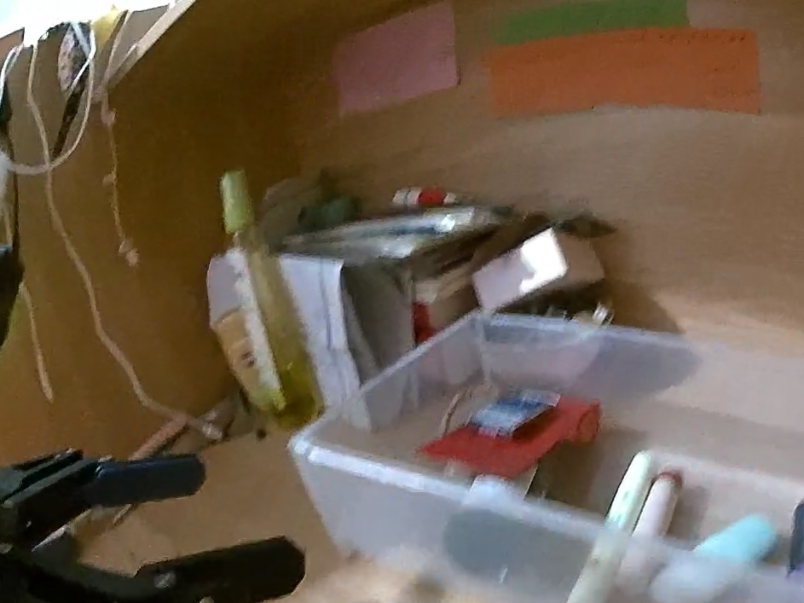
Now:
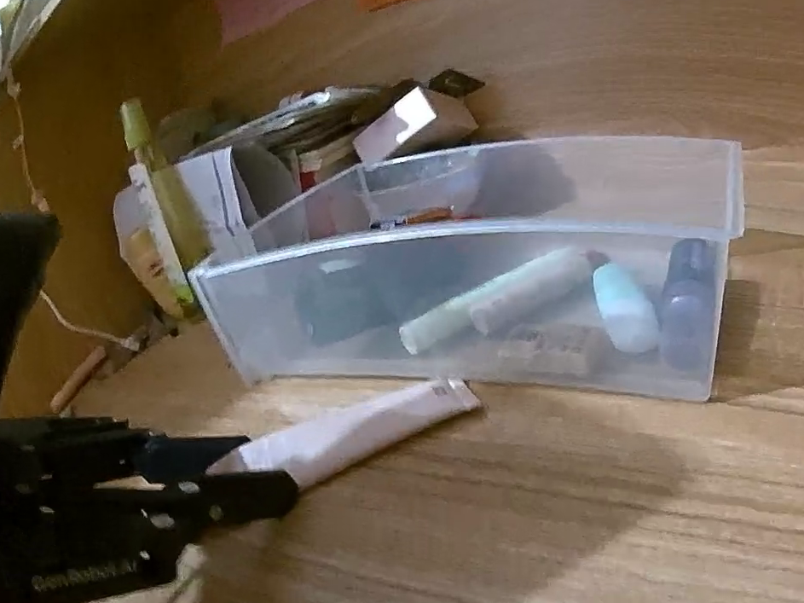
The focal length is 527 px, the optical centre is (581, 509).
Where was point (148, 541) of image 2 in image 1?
moved
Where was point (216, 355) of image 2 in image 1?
[307, 490]
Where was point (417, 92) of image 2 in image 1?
[547, 235]
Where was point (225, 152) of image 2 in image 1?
[334, 267]
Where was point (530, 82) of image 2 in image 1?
[666, 238]
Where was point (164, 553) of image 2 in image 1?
moved
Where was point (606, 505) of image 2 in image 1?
out of view
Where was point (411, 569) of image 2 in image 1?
out of view
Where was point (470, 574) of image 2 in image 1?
out of view
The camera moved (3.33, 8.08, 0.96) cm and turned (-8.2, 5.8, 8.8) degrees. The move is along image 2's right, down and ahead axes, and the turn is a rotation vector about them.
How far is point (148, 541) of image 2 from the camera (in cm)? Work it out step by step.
Same point in image 1: it moved, so can't triangulate
Estimated depth ≈ 12.4 cm
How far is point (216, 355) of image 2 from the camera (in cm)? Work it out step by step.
Same point in image 1: (307, 490)
Lens distortion: too large to triangulate
Estimated depth ≈ 29.0 cm
